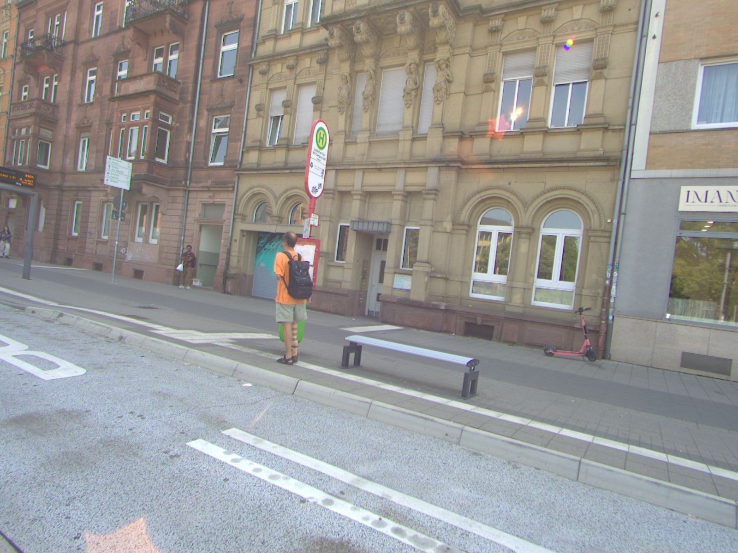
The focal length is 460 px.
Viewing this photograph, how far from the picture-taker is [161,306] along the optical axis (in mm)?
12261

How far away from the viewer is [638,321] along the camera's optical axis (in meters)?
10.9

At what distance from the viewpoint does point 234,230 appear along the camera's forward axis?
18.3 meters

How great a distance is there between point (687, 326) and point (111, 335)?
11.8 metres

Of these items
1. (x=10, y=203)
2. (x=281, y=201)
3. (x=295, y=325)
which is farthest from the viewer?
(x=10, y=203)

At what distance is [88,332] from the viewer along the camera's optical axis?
743 cm

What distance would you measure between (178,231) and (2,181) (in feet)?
21.4

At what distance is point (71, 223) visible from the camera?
25.1 meters

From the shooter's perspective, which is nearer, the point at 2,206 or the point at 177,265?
the point at 177,265

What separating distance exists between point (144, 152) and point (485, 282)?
15.2m

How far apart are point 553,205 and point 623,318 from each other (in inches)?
130

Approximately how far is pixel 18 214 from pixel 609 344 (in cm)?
3243

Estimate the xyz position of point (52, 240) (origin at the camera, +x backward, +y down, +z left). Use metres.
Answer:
(-25.37, -1.95, 17.75)

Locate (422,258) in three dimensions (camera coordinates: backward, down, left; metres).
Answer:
(-13.44, -0.51, -1.59)

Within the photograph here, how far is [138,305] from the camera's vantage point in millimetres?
12134

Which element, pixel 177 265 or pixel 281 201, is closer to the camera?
pixel 281 201

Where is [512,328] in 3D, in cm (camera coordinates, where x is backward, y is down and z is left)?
(-1231, 135, -387)

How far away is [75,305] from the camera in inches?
402

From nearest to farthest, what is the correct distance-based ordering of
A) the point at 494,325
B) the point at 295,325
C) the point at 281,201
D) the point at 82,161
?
the point at 295,325 → the point at 494,325 → the point at 281,201 → the point at 82,161

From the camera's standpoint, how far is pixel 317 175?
23.6ft

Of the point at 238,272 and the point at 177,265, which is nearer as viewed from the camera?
the point at 238,272

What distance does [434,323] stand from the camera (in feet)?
43.2

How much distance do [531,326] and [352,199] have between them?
7.10m
